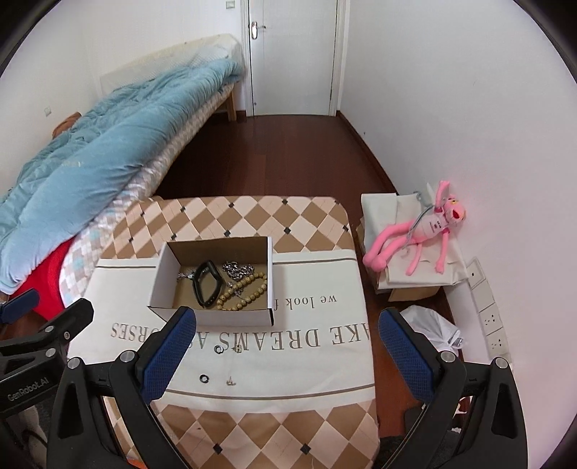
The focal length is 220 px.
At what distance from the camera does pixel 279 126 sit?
1835mm

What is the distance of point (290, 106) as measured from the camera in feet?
6.461

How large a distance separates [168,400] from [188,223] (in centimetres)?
35.7

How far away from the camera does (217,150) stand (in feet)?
5.071

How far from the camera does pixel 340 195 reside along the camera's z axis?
122.2 cm

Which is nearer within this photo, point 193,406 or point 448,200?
point 193,406

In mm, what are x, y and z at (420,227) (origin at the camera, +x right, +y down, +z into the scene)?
(487, -63, 707)

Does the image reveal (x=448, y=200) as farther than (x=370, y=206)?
No

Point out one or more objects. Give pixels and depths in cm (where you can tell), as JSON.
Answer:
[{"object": "white cardboard box", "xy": [162, 277], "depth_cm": 31.1}, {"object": "tan bead bracelet", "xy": [245, 292]}, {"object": "black wristband", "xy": [207, 285], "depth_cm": 36.3}, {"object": "pink plush toy", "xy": [422, 231], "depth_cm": 70.1}, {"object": "silver chain", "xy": [236, 270]}, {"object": "cloth-covered table", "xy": [317, 281], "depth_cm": 37.4}]

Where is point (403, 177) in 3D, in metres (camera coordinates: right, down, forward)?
(0.617, -0.358, 1.027)

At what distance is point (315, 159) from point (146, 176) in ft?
3.758

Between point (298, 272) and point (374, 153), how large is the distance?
4.371 ft

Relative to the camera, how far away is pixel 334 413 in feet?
0.780

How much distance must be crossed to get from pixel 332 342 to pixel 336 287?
0.096m

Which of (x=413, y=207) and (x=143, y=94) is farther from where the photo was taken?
(x=143, y=94)

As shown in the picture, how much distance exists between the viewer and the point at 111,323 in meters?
0.302

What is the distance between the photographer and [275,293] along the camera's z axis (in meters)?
0.359

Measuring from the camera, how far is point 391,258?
68.8 centimetres
